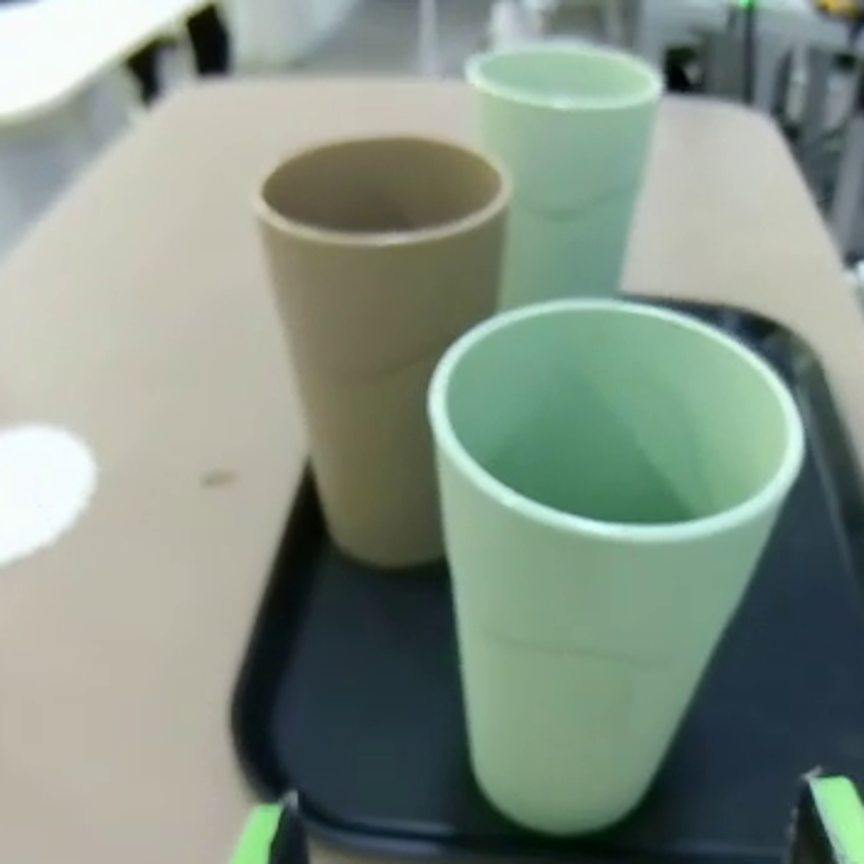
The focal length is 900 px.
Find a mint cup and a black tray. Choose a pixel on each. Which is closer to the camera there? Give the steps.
Mint cup: pixel (619, 446), depth ≈ 25.9 cm
Black tray: pixel (345, 692), depth ≈ 33.5 cm
Depths: 25.9 < 33.5
Closer: mint cup
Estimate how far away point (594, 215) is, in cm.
38.8
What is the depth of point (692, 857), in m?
0.29
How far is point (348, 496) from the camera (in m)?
0.35
